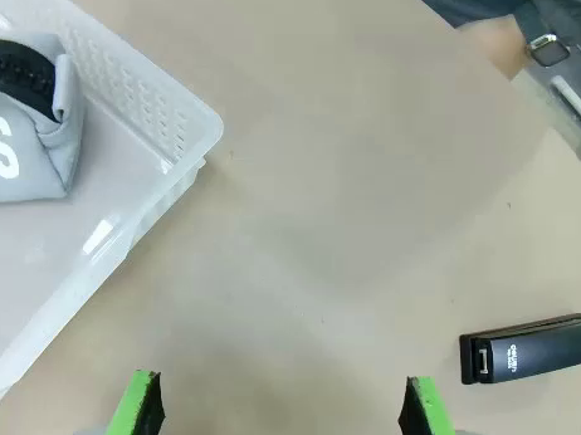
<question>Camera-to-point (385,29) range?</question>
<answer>Approx. 320 millimeters.</answer>
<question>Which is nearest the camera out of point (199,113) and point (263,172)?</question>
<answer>Point (199,113).</answer>
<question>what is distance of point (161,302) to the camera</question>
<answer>Approx. 245 millimeters.</answer>
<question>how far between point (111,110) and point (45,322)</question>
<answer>Approx. 144 millimeters.</answer>
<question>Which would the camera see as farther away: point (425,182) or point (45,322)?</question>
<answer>Point (425,182).</answer>
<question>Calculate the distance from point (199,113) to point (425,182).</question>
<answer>Approx. 165 millimeters.</answer>
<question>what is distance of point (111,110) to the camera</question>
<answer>Approx. 259 millimeters.</answer>
